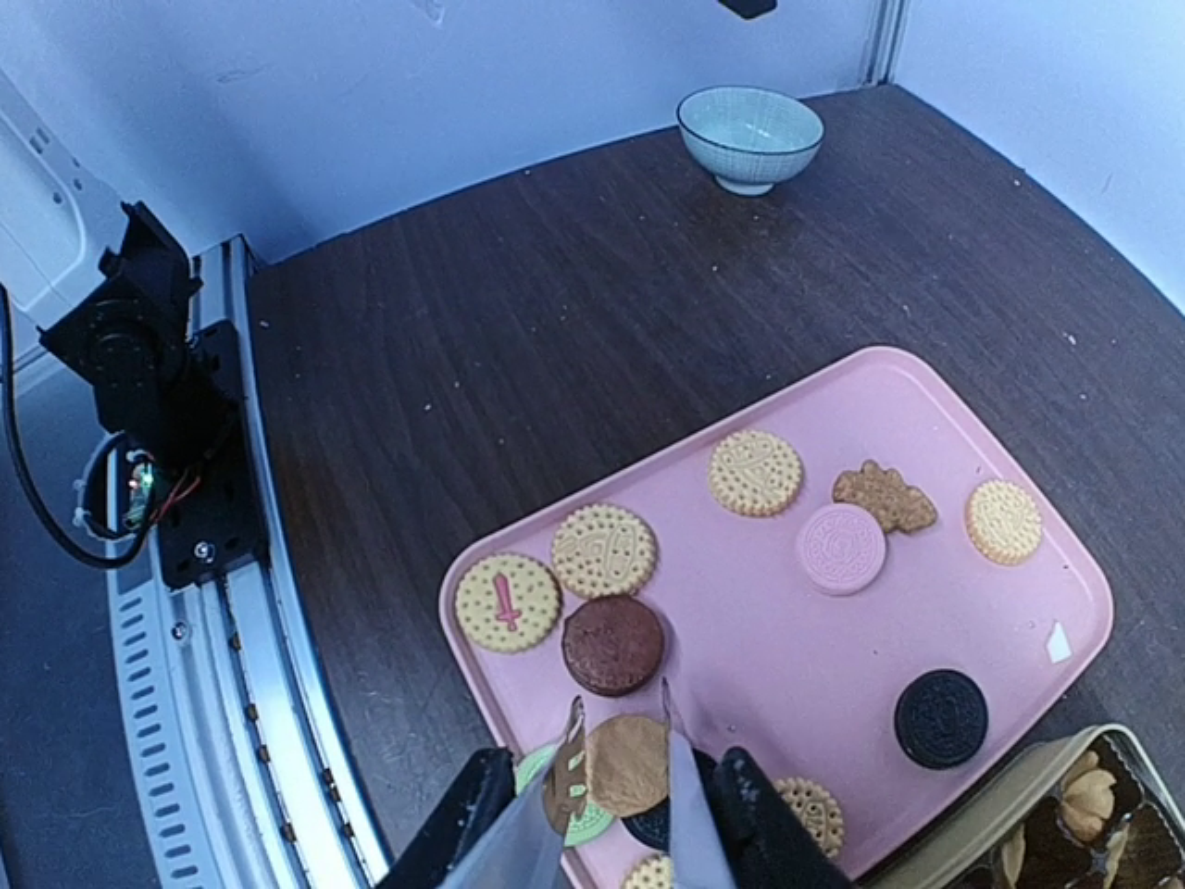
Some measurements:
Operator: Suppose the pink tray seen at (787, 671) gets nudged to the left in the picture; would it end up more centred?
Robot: yes
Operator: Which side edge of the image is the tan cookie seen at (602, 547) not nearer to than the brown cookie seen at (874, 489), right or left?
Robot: right
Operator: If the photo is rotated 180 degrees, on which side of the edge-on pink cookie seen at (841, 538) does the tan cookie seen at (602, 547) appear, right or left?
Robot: right
